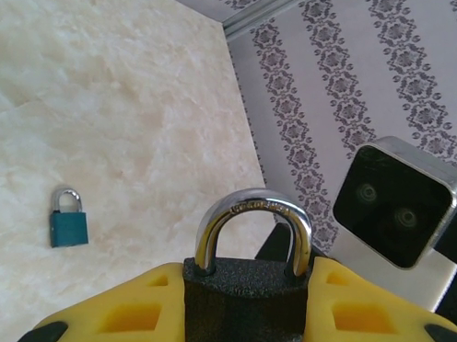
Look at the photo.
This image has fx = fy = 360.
A gripper closing on the small teal padlock located at (67, 225) needs an opening of about 3.4 centimeters.
Comparing how far the small teal padlock located at (67, 225) and the small dark padlock located at (245, 305) are from the camera, the farther is the small teal padlock.
The longest visible dimension of the small teal padlock located at (67, 225) is 6.3 centimeters.
A straight line from the small dark padlock located at (245, 305) to the silver shackle located at (253, 199) would be 2.3 centimeters long.
The picture puts the silver shackle located at (253, 199) at a depth of 7.5 centimeters.
